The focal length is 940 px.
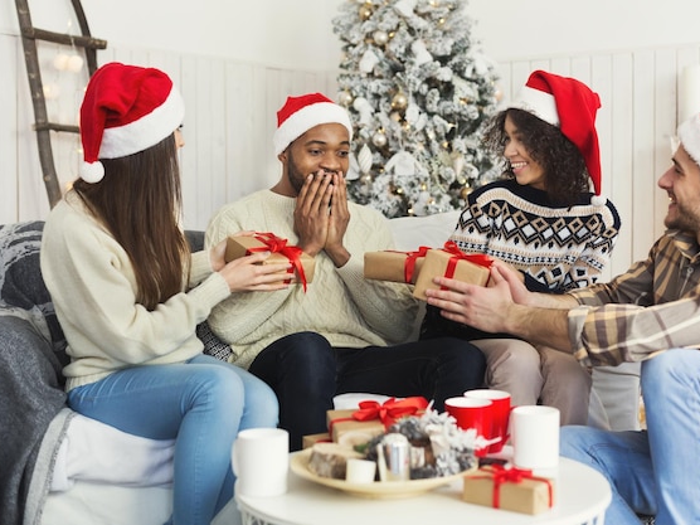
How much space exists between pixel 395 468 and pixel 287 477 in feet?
0.72

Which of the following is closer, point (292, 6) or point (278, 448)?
point (278, 448)

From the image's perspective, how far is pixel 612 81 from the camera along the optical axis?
4330mm

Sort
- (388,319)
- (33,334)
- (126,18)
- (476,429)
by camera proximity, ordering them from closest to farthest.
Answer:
(476,429) < (33,334) < (388,319) < (126,18)

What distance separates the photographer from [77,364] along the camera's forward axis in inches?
81.7

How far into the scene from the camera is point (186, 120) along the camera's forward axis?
437 cm

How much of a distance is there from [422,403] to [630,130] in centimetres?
305

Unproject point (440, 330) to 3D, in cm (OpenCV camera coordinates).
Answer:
(24, 18, 253)

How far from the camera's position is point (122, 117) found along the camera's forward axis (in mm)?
2090

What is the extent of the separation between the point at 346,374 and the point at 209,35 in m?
2.56

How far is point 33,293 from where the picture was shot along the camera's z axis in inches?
92.4

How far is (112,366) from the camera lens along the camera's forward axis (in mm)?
2069

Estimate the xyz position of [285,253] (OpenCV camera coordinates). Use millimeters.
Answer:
(-160, -22, 2314)

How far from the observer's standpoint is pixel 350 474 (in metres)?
1.37

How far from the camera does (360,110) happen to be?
397 cm

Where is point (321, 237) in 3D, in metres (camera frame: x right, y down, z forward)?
(-0.07, -0.07, 2.49)

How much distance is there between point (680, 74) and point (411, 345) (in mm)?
2459

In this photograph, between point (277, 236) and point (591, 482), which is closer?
point (591, 482)

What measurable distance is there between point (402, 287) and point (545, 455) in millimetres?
1086

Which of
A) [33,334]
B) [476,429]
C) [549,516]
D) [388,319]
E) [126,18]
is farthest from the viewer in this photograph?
[126,18]

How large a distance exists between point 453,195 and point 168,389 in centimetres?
228

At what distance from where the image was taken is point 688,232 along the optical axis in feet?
6.73
